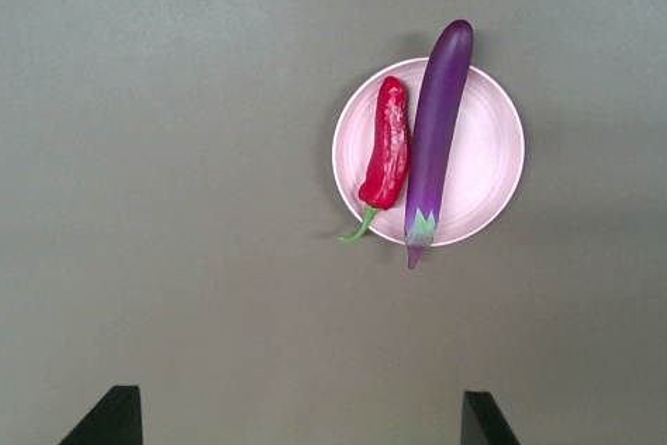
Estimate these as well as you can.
(1) How wide should I open the fingers to get around the purple eggplant near [446, 73]? A rough figure will do.
Solution: ~0.04 m
(2) How long is the purple eggplant near [446, 73], measured along its longest visible side? A rough figure will do.
Solution: ~0.25 m
(3) The purple eggplant near [446, 73] and the pink plate near [487, 148]: which of them is farther from the lens?
Solution: The pink plate
